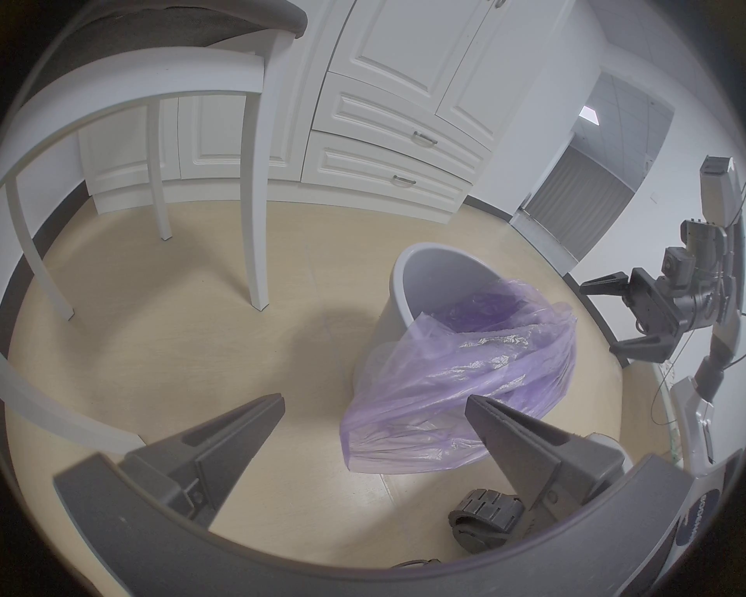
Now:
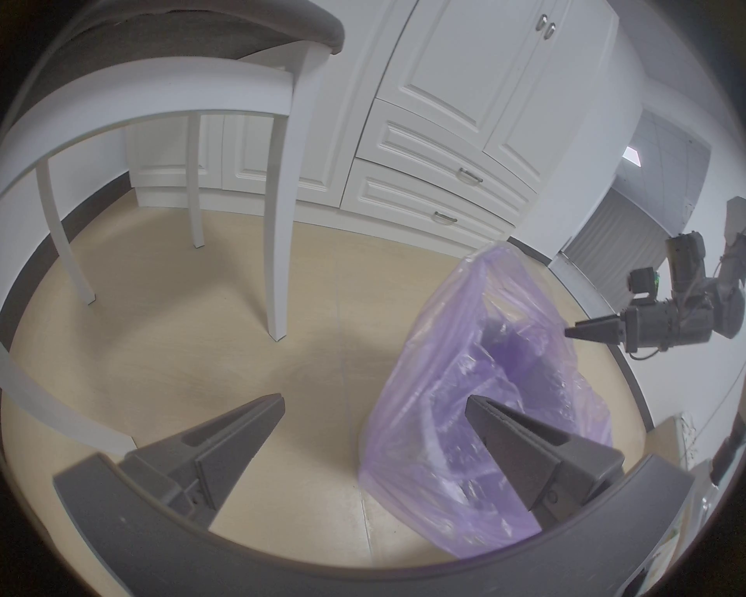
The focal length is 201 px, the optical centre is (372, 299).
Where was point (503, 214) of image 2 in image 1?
[459, 173]
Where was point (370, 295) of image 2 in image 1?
[341, 259]
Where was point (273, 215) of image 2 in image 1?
[249, 183]
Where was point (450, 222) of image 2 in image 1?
[409, 185]
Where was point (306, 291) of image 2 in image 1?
[280, 262]
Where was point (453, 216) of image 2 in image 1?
[411, 178]
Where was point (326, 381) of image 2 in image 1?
[313, 339]
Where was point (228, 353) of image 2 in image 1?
[216, 330]
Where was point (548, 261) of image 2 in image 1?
[509, 218]
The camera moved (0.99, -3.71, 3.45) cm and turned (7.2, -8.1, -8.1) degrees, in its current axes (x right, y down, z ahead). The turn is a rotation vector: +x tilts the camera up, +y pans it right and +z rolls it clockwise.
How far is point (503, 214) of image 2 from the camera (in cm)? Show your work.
Match in image 1: (459, 173)
Lens distortion: too large to triangulate
Depth by eye ≈ 74.1 cm
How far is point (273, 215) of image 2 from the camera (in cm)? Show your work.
Match in image 1: (249, 183)
Lens distortion: too large to triangulate
Depth by eye ≈ 19.3 cm
